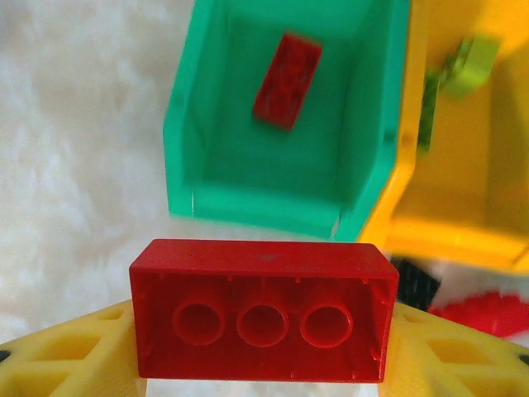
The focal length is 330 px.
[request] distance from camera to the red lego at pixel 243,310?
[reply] About 78 millimeters.
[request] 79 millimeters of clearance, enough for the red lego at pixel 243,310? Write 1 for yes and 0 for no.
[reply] 1
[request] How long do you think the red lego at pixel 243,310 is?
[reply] About 61 millimeters.
